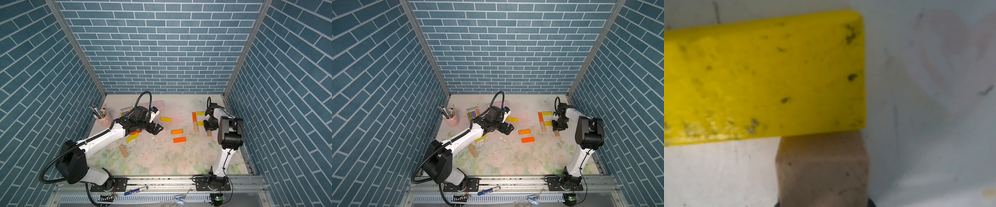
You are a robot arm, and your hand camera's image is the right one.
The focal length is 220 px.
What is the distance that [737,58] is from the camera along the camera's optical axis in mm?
53

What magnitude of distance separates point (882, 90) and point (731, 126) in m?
0.05

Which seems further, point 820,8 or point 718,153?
point 718,153

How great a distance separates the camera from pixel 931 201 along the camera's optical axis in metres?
0.10

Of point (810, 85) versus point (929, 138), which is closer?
point (810, 85)

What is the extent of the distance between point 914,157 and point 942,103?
22 mm

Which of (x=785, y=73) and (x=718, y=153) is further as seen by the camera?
(x=718, y=153)

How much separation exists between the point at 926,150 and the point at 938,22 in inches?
1.76

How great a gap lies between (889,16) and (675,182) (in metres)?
0.10

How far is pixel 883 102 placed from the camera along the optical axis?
0.250ft

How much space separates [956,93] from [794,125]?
5.5cm

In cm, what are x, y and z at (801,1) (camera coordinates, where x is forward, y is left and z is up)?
(6.0, 0.8, 2.7)

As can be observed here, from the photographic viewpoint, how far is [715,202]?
94mm

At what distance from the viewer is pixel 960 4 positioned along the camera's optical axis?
0.06 meters

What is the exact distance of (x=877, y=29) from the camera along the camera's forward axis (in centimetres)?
6.5

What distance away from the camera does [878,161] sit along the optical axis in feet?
0.29

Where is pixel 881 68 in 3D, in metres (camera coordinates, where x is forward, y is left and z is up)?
(0.071, -0.016, 0.011)

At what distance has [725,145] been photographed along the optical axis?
0.267 ft

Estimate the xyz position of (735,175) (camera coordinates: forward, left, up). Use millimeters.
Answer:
(88, 38, -26)

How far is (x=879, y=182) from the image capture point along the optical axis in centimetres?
9.3

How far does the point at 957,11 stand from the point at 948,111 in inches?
1.25
